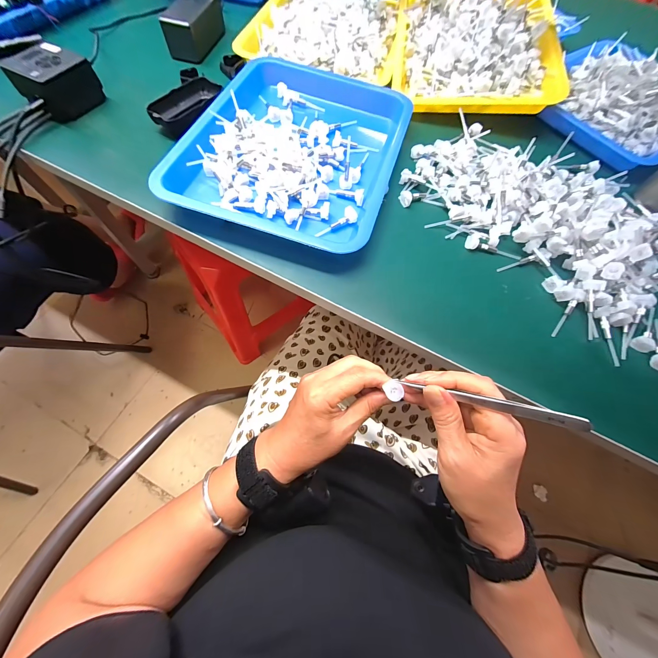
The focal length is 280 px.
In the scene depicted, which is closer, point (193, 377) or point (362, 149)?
point (362, 149)

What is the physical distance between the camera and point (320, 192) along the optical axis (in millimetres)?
354

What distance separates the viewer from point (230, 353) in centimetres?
105.8

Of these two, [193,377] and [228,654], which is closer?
[228,654]

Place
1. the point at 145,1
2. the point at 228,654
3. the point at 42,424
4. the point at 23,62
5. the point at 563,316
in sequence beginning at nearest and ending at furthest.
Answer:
1. the point at 228,654
2. the point at 563,316
3. the point at 23,62
4. the point at 145,1
5. the point at 42,424

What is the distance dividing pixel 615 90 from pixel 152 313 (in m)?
1.460

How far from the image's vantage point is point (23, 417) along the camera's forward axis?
92.1cm

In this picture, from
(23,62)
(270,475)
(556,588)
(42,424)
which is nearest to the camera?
(270,475)

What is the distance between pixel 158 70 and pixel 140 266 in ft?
2.578

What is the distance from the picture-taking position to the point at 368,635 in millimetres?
192

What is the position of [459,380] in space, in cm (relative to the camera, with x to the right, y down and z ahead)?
(10.1, 4.0, 21.5)

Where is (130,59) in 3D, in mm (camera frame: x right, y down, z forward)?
(-350, -475, 491)

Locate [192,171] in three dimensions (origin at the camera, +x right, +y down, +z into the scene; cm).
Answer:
(-17.2, -19.9, 35.1)

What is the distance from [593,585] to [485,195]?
3.602ft

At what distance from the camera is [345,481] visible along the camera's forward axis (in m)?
0.330

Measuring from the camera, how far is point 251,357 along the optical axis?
3.310ft

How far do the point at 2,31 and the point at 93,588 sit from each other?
31.14 inches

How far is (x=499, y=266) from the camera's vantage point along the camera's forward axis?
344mm

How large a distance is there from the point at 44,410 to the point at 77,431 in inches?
5.37

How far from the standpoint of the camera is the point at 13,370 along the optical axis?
3.357 feet

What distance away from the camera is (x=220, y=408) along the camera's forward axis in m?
0.995

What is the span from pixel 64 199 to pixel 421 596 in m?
1.163
